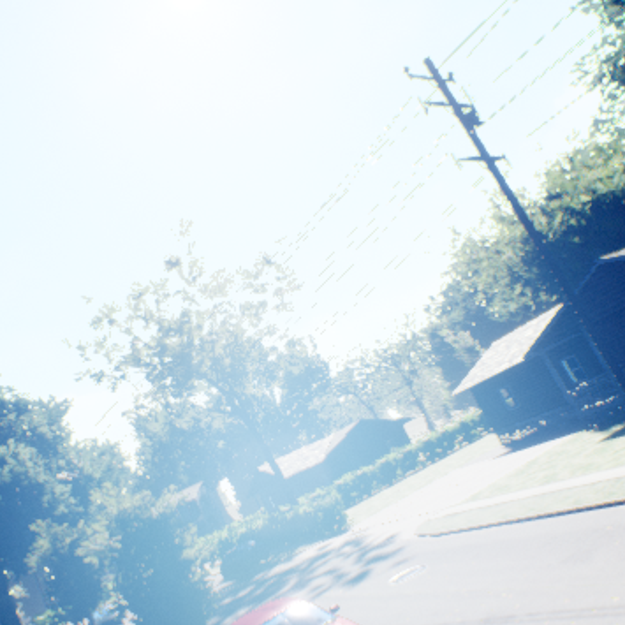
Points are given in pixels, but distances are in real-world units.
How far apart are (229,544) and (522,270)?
42.7m

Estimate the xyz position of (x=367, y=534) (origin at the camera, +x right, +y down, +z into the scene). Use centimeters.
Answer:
(253, 1076, 2633)

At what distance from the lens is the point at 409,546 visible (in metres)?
19.6

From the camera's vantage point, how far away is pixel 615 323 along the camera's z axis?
31.3 meters

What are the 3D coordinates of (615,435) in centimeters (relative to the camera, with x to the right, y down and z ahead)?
(1201, 514, 2353)

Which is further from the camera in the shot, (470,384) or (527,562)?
(470,384)

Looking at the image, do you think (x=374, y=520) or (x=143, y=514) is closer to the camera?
(x=143, y=514)

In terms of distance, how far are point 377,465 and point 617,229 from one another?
31058 millimetres

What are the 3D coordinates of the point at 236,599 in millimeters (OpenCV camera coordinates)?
(-3586, 13532, 24780)

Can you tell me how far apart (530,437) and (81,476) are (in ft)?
141

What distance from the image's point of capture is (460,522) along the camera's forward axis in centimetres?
1952

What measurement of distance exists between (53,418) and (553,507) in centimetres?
6111

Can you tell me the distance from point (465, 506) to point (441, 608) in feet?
35.2

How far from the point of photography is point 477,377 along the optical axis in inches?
1513

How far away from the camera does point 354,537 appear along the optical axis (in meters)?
26.9

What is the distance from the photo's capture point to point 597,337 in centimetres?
1368

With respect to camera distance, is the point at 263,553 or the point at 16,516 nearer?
the point at 263,553

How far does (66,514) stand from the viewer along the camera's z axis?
51.2m

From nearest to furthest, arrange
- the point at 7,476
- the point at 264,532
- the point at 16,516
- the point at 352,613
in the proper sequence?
the point at 352,613 < the point at 264,532 < the point at 7,476 < the point at 16,516

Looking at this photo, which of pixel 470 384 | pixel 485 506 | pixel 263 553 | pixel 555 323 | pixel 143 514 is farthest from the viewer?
pixel 470 384

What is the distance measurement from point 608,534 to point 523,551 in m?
2.02

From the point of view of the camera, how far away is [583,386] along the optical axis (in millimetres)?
27818

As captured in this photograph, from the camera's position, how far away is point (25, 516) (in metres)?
46.9
